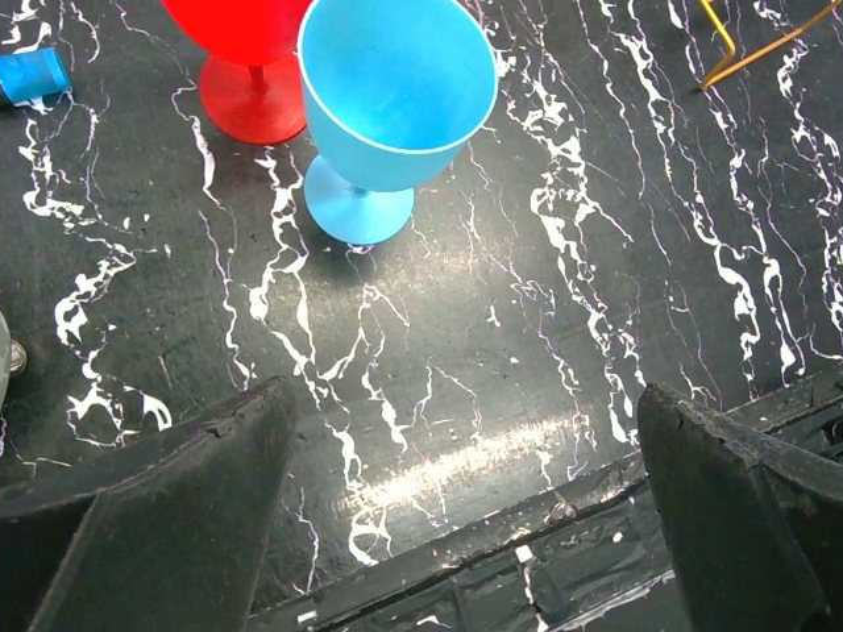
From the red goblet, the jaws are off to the right as seen in the photo.
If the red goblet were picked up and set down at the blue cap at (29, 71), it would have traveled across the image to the left.
